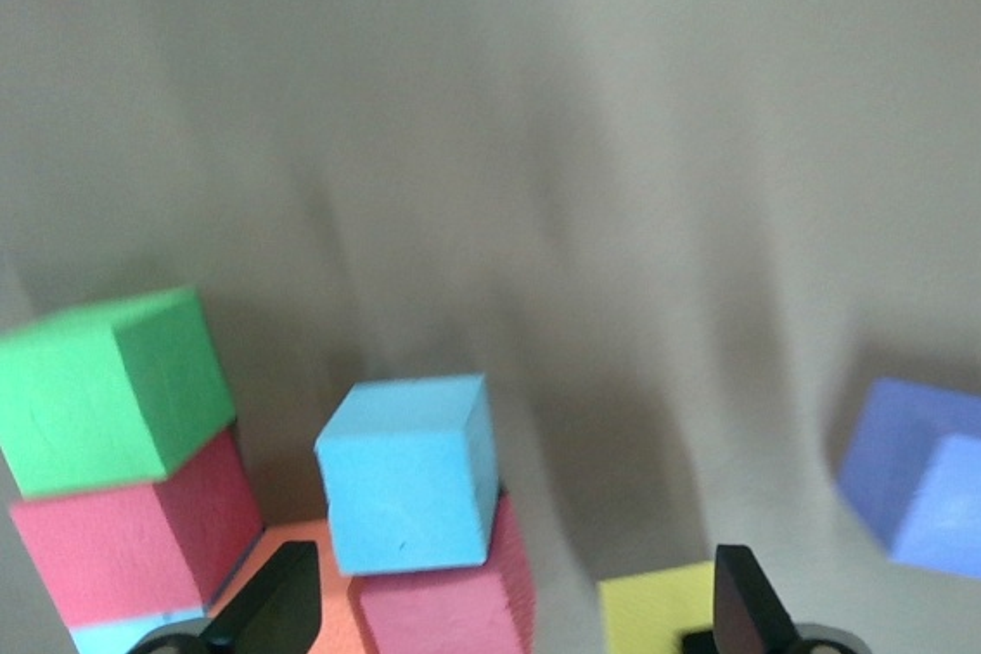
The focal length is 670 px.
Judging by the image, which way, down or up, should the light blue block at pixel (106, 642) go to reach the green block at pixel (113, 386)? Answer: Up
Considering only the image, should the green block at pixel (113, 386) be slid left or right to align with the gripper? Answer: Right
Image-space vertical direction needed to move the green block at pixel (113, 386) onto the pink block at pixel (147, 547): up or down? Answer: Down
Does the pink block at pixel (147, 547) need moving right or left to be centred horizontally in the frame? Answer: Right
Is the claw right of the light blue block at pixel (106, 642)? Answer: Yes
